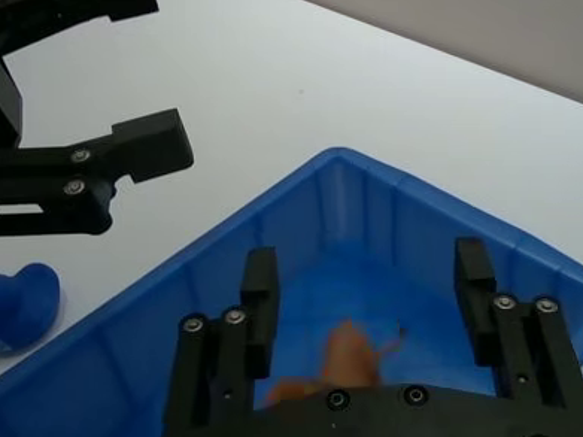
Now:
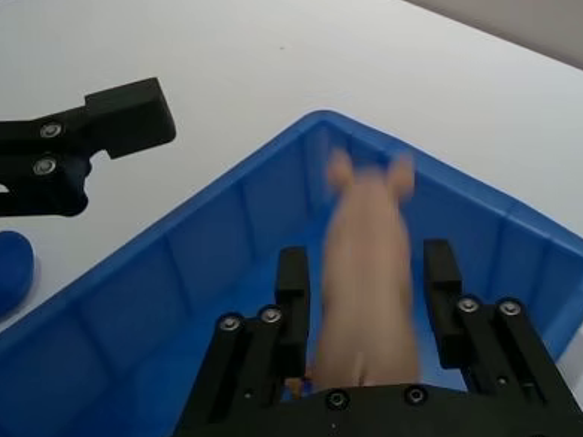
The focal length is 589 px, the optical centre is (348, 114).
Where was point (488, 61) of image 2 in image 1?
[502, 101]
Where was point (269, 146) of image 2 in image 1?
[285, 181]
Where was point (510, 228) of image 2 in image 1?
[520, 260]
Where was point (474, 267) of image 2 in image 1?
hidden
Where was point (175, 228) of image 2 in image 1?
[194, 259]
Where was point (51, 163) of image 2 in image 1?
[80, 184]
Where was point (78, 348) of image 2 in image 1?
[100, 374]
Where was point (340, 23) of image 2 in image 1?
[358, 65]
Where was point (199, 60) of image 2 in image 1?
[221, 101]
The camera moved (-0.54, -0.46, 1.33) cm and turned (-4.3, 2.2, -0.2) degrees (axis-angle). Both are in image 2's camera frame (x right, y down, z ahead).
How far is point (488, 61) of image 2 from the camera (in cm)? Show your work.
Same point in image 1: (502, 101)
Lens distortion: small
Corrected for the turn = (502, 101) rotated by (4.3, -2.2, 0.2) degrees = (479, 57)
Parallax in x = 479 - 488 = -9 px, too small to triangulate
Depth ≈ 50.5 cm
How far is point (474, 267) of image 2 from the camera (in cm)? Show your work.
Same point in image 1: hidden, so can't triangulate
Depth ≈ 31.5 cm
